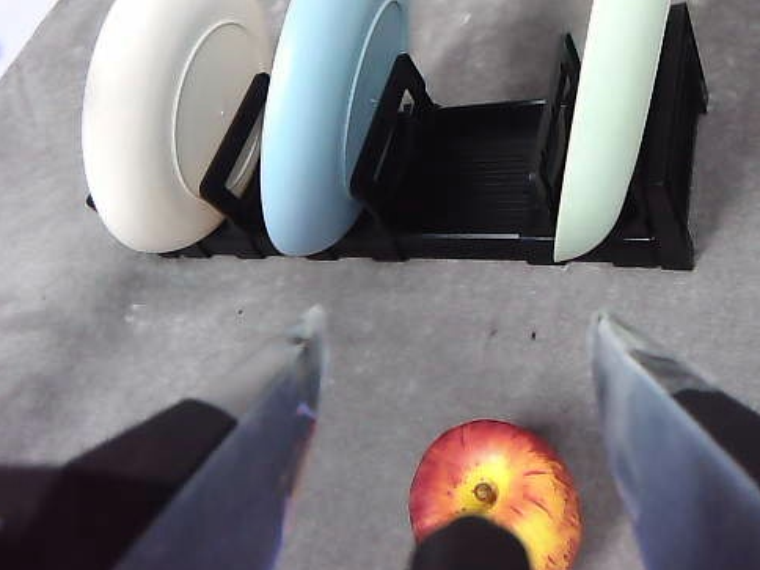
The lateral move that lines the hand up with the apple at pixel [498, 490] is 0.6 in right.
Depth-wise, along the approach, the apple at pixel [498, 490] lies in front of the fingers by 4.5 in.
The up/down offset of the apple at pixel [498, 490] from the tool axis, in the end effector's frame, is 5.8 in down.
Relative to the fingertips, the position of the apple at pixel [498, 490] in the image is lower.
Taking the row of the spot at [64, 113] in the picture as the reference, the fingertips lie below it.
